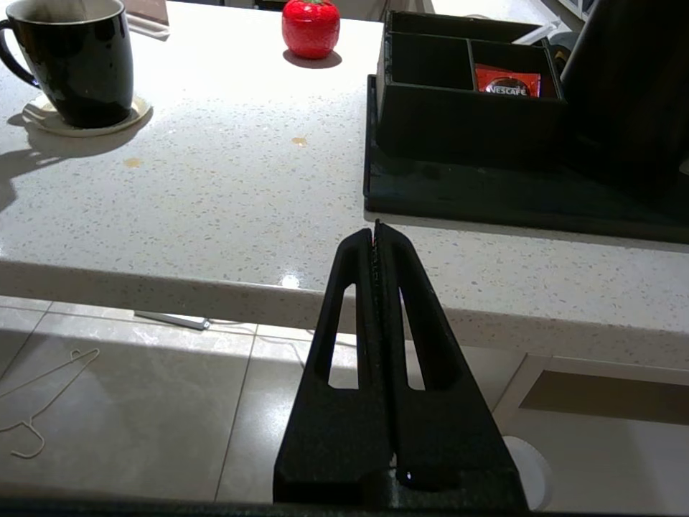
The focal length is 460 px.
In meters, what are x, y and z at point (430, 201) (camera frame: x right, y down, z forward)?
(0.067, -0.045, 0.362)

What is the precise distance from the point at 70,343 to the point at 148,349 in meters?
0.21

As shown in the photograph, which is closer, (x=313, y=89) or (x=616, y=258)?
(x=616, y=258)

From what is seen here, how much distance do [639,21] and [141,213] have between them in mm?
421

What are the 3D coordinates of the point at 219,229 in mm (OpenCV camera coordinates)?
(-94, -22, 341)

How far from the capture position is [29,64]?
1.278ft

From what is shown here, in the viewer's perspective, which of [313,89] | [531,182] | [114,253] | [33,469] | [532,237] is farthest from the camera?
[33,469]

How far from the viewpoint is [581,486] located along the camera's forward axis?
1075mm

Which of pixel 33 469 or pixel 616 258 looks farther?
pixel 33 469

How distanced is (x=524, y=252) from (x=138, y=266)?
0.910ft

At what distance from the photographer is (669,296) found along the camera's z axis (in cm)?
32.4

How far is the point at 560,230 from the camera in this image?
368 millimetres

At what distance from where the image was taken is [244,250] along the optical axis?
326 mm

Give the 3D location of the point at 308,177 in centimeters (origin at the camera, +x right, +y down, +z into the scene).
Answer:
(-3.2, -7.1, 39.9)

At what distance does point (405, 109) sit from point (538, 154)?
131 mm

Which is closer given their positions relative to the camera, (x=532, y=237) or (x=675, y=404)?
(x=532, y=237)

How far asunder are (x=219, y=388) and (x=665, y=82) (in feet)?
3.65

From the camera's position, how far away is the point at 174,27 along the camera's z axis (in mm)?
630

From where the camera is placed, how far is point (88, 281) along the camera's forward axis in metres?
0.30

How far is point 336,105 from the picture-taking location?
49.9 cm

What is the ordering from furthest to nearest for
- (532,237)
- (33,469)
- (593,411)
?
(593,411), (33,469), (532,237)

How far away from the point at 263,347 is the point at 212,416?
0.23 meters

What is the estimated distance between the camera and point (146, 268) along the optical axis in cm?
30.7
